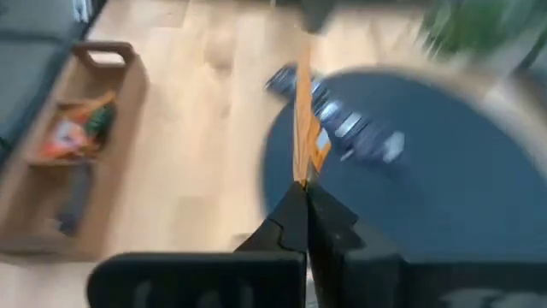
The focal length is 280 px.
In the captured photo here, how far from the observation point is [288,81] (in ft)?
1.289

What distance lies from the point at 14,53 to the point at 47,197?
261mm

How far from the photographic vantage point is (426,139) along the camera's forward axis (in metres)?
0.372

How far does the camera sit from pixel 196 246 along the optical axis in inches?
10.86

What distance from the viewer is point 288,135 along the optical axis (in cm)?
35.9

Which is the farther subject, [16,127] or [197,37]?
[197,37]

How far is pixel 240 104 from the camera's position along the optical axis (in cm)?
38.1

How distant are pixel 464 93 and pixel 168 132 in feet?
1.455

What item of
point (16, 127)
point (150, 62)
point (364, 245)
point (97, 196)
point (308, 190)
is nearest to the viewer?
point (364, 245)

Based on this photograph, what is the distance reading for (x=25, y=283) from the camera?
24.6cm

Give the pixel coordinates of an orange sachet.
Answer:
(302, 120)

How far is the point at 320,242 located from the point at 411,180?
1.012 feet

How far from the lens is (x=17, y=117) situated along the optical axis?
0.334 m

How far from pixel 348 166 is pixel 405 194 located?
74 mm

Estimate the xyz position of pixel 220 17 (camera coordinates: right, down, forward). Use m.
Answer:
(-0.092, -0.240, 0.484)

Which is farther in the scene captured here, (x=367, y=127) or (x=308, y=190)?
(x=367, y=127)

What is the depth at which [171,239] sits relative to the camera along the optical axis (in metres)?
0.276

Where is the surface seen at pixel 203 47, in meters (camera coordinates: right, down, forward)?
(-0.109, -0.169, 0.437)
